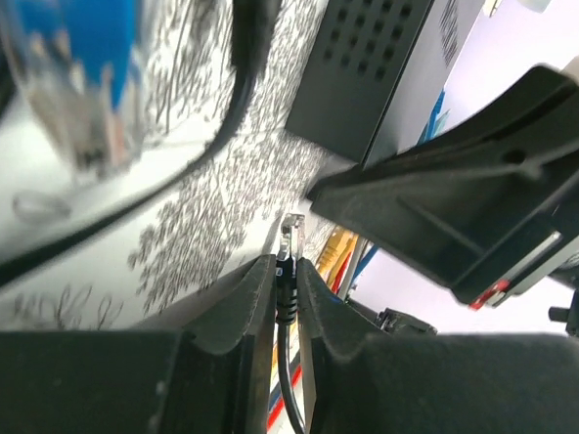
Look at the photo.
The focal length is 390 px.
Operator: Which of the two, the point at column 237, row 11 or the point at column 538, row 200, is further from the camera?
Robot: The point at column 538, row 200
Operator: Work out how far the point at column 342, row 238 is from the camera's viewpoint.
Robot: 286 mm
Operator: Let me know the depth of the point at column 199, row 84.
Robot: 67 mm
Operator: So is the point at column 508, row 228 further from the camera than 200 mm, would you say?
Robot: No
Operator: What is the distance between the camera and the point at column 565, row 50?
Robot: 573 mm
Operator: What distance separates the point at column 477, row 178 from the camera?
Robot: 161 mm
